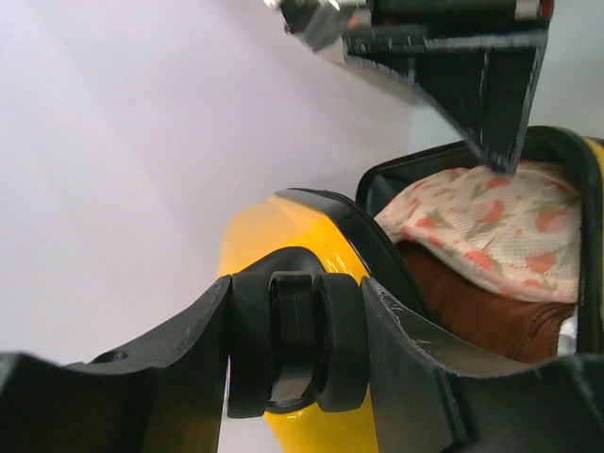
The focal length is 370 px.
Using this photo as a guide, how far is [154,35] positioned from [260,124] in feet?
0.66

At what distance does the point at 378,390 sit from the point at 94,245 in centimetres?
62.0

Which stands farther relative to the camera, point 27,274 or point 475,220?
point 27,274

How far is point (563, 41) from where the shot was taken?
0.41 meters

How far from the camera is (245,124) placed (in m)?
0.62

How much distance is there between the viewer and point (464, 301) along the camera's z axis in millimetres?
336

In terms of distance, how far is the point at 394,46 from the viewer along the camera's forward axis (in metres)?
0.20

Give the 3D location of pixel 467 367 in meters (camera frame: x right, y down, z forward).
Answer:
(0.030, 0.026, 0.069)

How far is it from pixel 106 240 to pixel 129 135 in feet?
0.58

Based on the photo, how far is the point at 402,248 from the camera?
41.4 cm

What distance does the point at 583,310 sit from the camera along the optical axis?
0.28 m

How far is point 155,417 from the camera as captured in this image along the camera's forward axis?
64mm

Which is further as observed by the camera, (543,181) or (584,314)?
(543,181)

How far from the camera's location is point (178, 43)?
561 mm

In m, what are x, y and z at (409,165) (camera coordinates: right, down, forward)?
(0.160, -0.100, 0.590)

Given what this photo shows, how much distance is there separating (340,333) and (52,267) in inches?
25.03

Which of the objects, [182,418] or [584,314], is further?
[584,314]

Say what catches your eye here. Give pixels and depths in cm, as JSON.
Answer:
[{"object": "floral-print cloth", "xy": [480, 223], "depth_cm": 33.0}]
